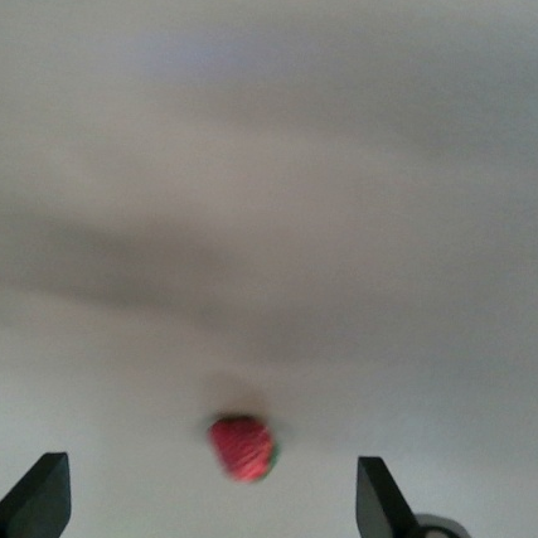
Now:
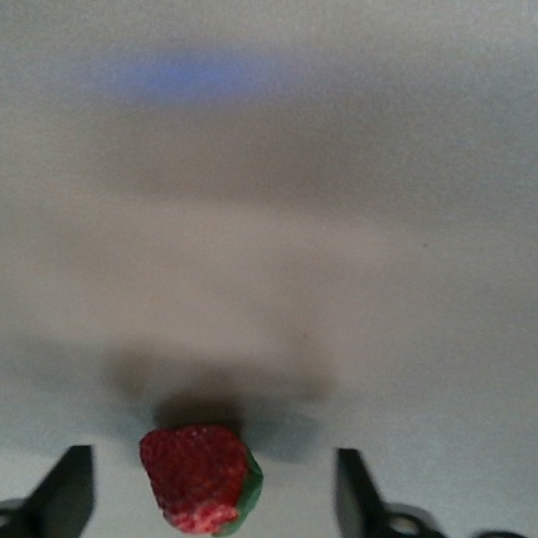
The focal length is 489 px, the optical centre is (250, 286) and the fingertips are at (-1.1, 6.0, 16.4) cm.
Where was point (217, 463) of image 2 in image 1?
[256, 443]
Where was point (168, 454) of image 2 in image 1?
[227, 438]
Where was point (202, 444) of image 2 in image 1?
[247, 432]
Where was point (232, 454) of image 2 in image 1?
[264, 437]
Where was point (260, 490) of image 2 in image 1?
[280, 454]
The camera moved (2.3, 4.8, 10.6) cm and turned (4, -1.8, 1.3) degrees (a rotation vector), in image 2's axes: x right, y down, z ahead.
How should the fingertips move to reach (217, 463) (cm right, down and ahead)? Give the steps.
Match in image 1: (256, 443)
Lens distortion: small
Corrected for the turn = (256, 443) rotated by (-4, 1.8, -1.3) degrees = (276, 481)
Parallax in x = 276 - 217 = 59 px
Pixels from centre = 276 - 250 = 26 px
Depth = (focal length * move right - pixels from centre * move ahead) / parallax = (489 * 2.3 - 26 * 10.6) / 59 = (1124.7 - 275.6) / 59 = 849.1 / 59 = 14.4 cm
Right of the camera = (x - centre x) * depth / focal length = (217 - 250) * 14.4 / 489 = -1.0 cm
Down from the camera = (y - centre y) * depth / focal length = (463 - 286) * 14.4 / 489 = 5.2 cm
Offset = (right, down, depth) - fingertips = (-1.0, 5.2, 14.4) - (-1.1, 6.0, 16.4) = (0.1, -0.8, -2.0) cm
Between the fingers? maybe
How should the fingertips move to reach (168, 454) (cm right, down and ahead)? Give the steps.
Match in image 1: (227, 438)
Lens distortion: small
Corrected for the turn = (227, 438) rotated by (-4, 1.8, -1.3) degrees = (246, 476)
Parallax in x = 246 - 168 = 78 px
Pixels from centre = 246 - 250 = -4 px
Depth = (focal length * move right - pixels from centre * move ahead) / parallax = (489 * 2.3 - (-4) * 10.6) / 78 = (1124.7 - (-42.4)) / 78 = 1167.1 / 78 = 15.0 cm
Right of the camera = (x - centre x) * depth / focal length = (168 - 250) * 15.0 / 489 = -2.5 cm
Down from the camera = (y - centre y) * depth / focal length = (454 - 286) * 15.0 / 489 = 5.2 cm
Offset = (right, down, depth) - fingertips = (-2.5, 5.2, 15.0) - (-1.1, 6.0, 16.4) = (-1.4, -0.8, -1.4) cm
Between the fingers? maybe
